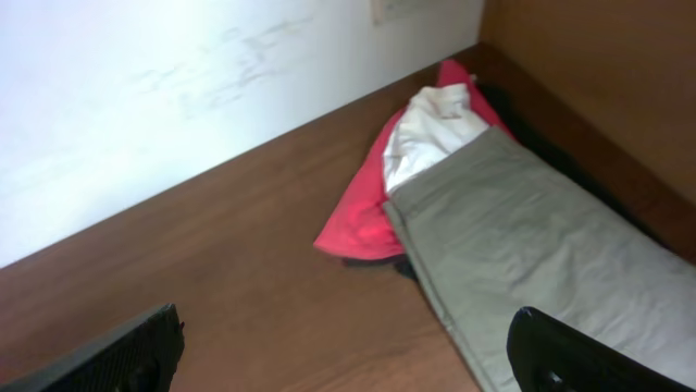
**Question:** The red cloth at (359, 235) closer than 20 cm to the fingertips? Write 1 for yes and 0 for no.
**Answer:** 0

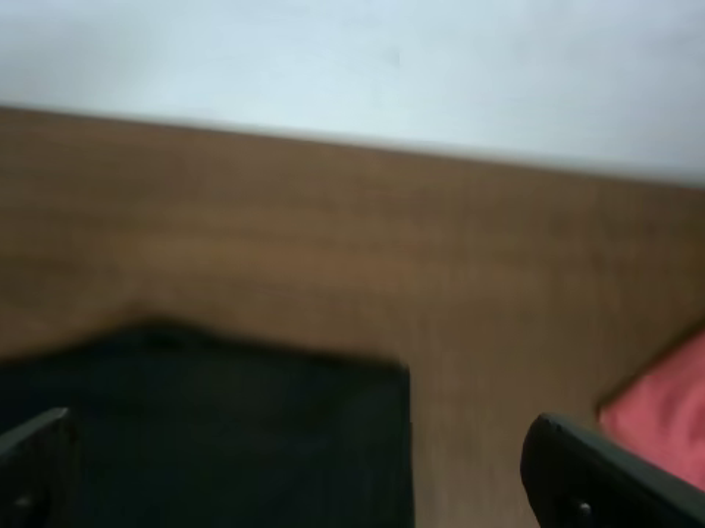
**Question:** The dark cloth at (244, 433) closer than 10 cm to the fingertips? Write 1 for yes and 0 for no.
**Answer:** 0

